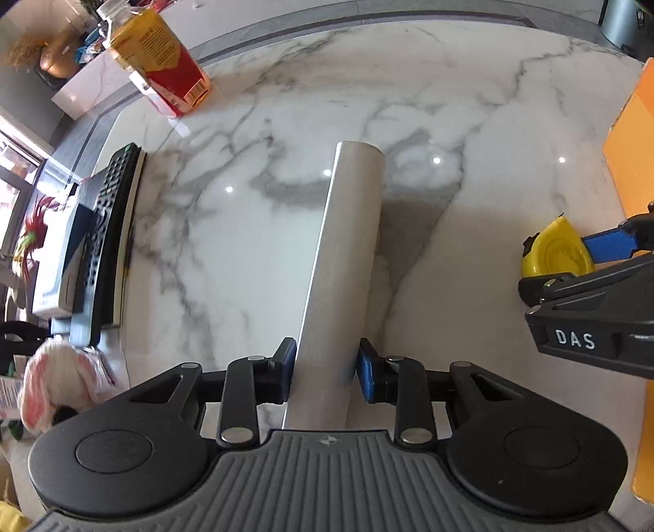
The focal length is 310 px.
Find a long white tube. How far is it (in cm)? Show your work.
Position in the image: (347, 253)
Endpoints: (310, 282), (368, 294)
Apparent size = sqrt((368 - 310)^2 + (294 - 282)^2) = 59 px
Real size: about 2.6 cm
Distance = focal length * real size / apparent size = 310 * 2.6 / 59 = 13.7 cm
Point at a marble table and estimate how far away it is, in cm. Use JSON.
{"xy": [245, 245], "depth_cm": 21.3}
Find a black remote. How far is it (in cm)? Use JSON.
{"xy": [110, 228], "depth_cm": 23.1}
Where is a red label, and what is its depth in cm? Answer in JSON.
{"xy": [165, 75], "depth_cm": 23.3}
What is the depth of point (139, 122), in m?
0.322
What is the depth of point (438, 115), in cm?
20.8
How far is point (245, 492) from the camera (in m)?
0.043
